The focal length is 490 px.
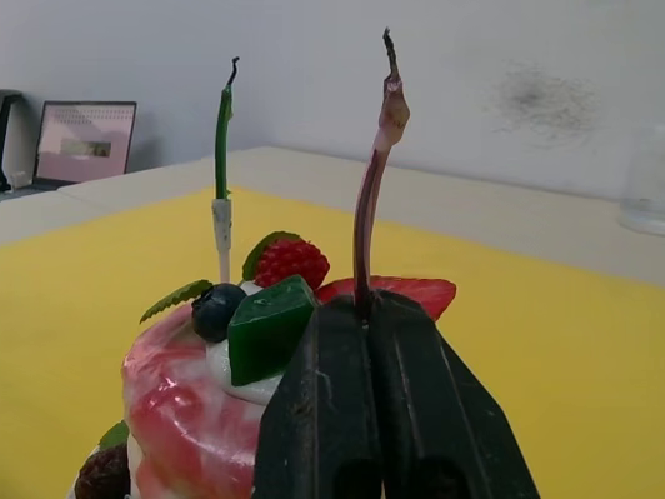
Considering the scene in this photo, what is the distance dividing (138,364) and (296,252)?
0.169 feet

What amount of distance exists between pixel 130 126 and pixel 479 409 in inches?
43.22

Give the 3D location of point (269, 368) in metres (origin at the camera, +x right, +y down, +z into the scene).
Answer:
(-0.014, 0.026, 0.106)

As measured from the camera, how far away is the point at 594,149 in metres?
0.569

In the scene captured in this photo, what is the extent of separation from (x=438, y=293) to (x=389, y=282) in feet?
0.039

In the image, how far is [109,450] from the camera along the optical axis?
0.476 feet

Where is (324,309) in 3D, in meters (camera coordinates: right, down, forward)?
(-0.002, 0.011, 0.088)

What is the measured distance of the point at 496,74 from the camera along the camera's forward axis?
0.617 metres

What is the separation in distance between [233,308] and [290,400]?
56 millimetres

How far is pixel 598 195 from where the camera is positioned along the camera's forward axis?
0.578m

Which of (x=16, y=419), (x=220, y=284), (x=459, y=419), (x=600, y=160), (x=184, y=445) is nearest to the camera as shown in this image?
(x=459, y=419)

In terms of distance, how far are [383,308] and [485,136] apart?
611 mm

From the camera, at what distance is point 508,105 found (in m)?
0.617

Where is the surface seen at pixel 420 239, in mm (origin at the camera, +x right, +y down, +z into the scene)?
(69, -8, 389)

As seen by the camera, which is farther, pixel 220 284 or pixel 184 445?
pixel 220 284

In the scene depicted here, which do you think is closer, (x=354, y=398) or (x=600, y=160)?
(x=354, y=398)

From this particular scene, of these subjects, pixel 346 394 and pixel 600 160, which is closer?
pixel 346 394

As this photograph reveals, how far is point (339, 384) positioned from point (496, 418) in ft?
0.069

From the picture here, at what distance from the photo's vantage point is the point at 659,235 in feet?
1.500

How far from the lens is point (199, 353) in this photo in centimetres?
12.4

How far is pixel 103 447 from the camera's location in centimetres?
15.7

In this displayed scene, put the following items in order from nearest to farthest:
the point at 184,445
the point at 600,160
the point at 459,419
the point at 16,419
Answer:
the point at 459,419, the point at 184,445, the point at 16,419, the point at 600,160

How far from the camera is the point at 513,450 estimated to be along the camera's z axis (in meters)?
0.060
